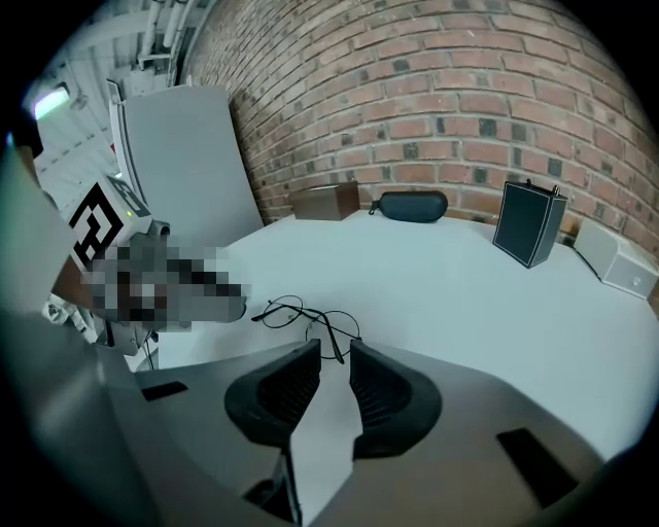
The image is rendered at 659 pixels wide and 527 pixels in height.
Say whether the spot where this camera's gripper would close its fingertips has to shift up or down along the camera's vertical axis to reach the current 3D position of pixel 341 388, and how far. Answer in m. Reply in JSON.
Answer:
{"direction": "down", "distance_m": 0.053}

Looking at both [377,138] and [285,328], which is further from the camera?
[377,138]

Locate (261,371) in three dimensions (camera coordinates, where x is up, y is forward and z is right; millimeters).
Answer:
(-50, 61, -34)

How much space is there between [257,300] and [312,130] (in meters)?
0.560

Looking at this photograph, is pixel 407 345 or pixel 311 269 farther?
pixel 311 269

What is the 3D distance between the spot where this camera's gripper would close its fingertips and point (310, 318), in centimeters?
8.0

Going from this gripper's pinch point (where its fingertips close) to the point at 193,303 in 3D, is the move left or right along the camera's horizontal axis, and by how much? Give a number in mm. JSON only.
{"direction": "left", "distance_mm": 122}

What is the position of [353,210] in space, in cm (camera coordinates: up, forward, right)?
(17.5, 48.0, 6.6)

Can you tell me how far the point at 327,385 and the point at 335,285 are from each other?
0.131 meters

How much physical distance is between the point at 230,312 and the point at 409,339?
0.183m

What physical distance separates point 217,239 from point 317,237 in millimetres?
585

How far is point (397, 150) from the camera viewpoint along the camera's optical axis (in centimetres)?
34.1

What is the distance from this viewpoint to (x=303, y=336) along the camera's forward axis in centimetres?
16.5

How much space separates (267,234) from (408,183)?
45.5 cm

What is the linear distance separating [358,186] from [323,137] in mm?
208

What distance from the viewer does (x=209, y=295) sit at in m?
0.126

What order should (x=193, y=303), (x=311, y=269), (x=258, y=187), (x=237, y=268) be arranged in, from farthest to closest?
(x=258, y=187) → (x=237, y=268) → (x=311, y=269) → (x=193, y=303)

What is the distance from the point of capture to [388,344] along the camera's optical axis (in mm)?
137

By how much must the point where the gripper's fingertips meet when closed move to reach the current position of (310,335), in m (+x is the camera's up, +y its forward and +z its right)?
(-0.025, 0.057, -0.018)

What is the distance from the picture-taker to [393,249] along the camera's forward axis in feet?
0.878

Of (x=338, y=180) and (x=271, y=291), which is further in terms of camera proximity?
(x=338, y=180)

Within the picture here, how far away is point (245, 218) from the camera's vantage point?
2.418 feet

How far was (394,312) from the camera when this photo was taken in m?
0.164

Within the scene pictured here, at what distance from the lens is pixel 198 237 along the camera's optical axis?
1.859 ft

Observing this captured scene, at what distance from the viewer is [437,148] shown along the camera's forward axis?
28.4 centimetres

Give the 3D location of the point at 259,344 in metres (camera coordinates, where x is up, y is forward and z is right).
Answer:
(-0.095, 0.163, -0.087)

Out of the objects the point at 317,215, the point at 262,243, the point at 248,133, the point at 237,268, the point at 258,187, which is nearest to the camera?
the point at 237,268
